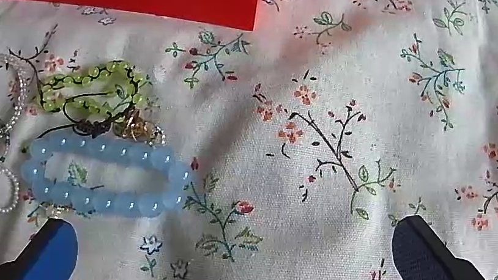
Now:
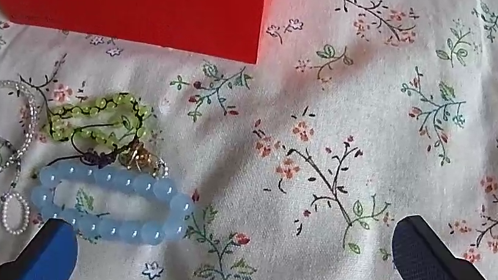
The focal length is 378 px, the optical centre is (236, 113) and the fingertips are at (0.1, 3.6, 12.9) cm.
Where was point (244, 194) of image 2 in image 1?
[246, 159]
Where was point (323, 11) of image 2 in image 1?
out of view
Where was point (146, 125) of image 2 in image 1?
[141, 92]
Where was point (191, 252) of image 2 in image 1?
[191, 224]
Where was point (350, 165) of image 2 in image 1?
[353, 129]
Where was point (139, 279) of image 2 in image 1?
[137, 255]
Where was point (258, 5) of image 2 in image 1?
out of view
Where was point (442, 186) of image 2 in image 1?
[446, 151]
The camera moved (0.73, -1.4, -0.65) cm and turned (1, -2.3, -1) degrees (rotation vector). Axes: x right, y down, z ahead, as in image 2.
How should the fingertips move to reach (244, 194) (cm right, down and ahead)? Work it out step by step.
Same point in image 1: (246, 159)
Lens distortion: small
With the camera's turn undone = (246, 159) rotated by (-1, 2.3, 1) degrees = (260, 166)
Parallax in y = 166 − 194 = -28 px
Pixels from centre = 166 − 113 = 53 px
Depth = (focal length × move down − pixels from centre × move ahead) / parallax = (378 × (-1.4) − 53 × (-0.65)) / (-28) = (-529.2 − (-34.45)) / (-28) = -494.75 / (-28) = 17.7 cm
Right of the camera = (x − centre x) × depth / focal length = (244 − 236) × 17.7 / 378 = 0.4 cm
Down from the camera = (y − centre y) × depth / focal length = (194 − 113) × 17.7 / 378 = 3.8 cm
Offset = (right, down, depth) − fingertips = (0.4, 3.8, 17.7) − (0.1, 3.6, 12.9) = (0.3, 0.2, 4.8) cm
If I closed now, would that point be between the fingertips? no
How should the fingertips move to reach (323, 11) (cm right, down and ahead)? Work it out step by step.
Same point in image 1: out of view, so can't triangulate
Depth by eye ≈ 23.1 cm
Right of the camera ≈ 5.6 cm
Down from the camera ≈ -6.5 cm
Offset = (right, down, depth) − fingertips = (5.6, -6.5, 23.1) − (0.1, 3.6, 12.9) = (5.5, -10.1, 10.2) cm
If I closed now, would that point be between the fingertips? no
